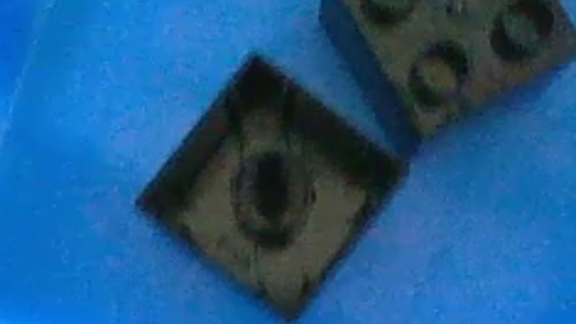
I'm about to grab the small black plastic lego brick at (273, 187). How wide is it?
3.2 cm.
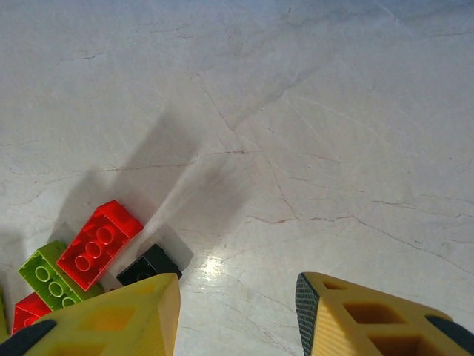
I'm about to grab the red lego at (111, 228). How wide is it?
3.1 cm.
